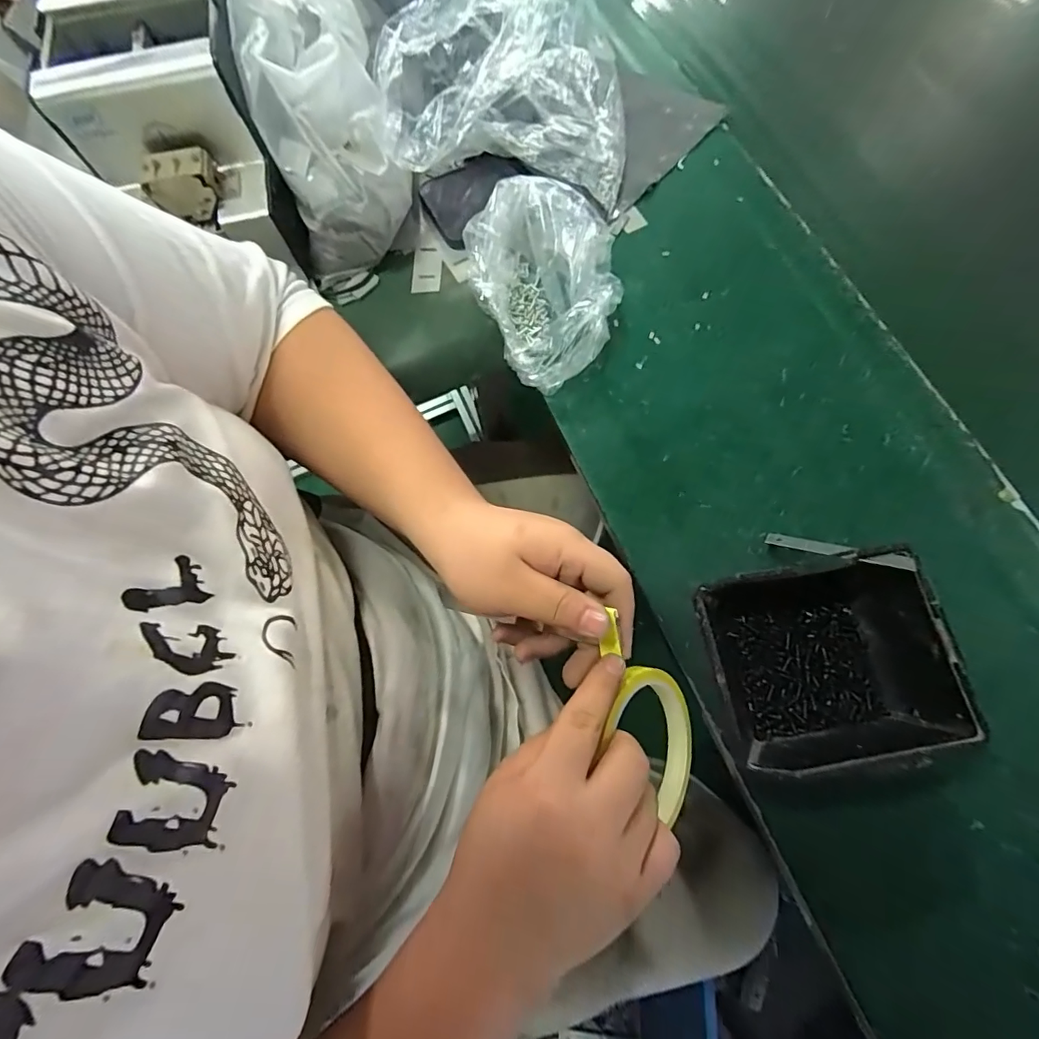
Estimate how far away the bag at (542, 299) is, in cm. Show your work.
Endpoints: (542, 176), (543, 393)
Real size ≈ 17.9 cm
Size in pixels = sqrt((543 - 542)^2 + (393 - 176)^2) = 217 px
Focal length ≈ 500 px
Depth = focal length * real size / size in pixels = 500 * 17.9 / 217 = 41.2 cm
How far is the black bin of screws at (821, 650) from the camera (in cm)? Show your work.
Endpoints: (724, 698), (948, 630)
Real size ≈ 15.0 cm
Size in pixels = sqrt((948 - 724)^2 + (698 - 630)^2) = 234 px
Depth = focal length * real size / size in pixels = 500 * 15.0 / 234 = 32.1 cm
